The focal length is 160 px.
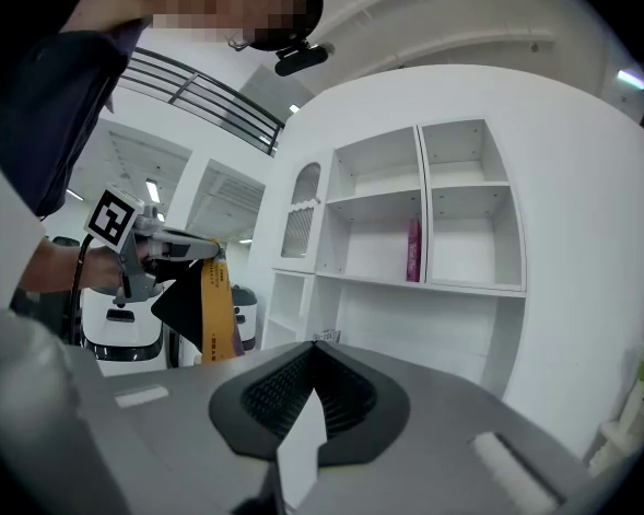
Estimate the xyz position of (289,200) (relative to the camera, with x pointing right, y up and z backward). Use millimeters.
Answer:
(-178, 312, -868)

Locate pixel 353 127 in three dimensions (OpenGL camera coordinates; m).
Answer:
(0.249, 1.014, -1.090)

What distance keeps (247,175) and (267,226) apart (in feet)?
2.583

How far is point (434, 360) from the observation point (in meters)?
0.538

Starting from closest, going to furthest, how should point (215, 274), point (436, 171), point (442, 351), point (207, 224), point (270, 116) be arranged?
1. point (215, 274)
2. point (442, 351)
3. point (436, 171)
4. point (270, 116)
5. point (207, 224)

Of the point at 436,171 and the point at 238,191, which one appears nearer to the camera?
the point at 436,171

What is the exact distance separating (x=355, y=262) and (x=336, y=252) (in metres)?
0.129

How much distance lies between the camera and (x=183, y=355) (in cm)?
88.1

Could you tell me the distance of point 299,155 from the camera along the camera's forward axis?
1566mm

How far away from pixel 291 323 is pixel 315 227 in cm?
46.6

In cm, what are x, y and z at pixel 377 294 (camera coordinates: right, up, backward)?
(27.3, -18.1, -77.2)

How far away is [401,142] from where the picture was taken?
24.31 inches

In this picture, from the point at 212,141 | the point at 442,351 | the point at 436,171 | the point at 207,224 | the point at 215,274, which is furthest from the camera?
the point at 207,224

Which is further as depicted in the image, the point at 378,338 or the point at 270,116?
the point at 270,116

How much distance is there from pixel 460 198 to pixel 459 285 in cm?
31.0

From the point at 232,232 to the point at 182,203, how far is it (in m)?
3.359

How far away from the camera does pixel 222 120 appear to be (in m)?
1.675

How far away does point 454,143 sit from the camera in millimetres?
512

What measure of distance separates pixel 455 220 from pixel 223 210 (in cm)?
367.3

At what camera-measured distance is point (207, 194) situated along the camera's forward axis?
7.913 feet

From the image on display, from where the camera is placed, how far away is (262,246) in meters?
1.653

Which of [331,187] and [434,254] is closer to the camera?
[434,254]

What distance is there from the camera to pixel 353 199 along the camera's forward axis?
2.091 feet
